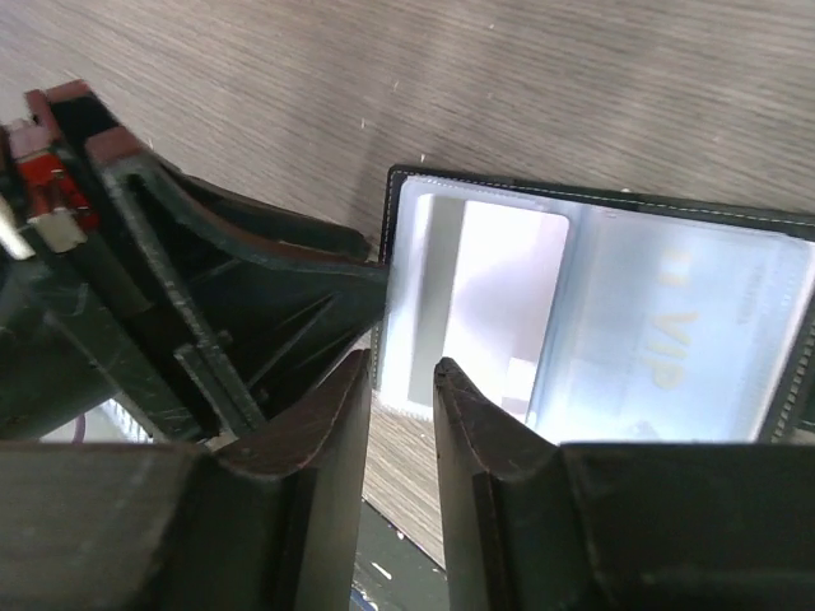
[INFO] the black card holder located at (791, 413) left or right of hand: right
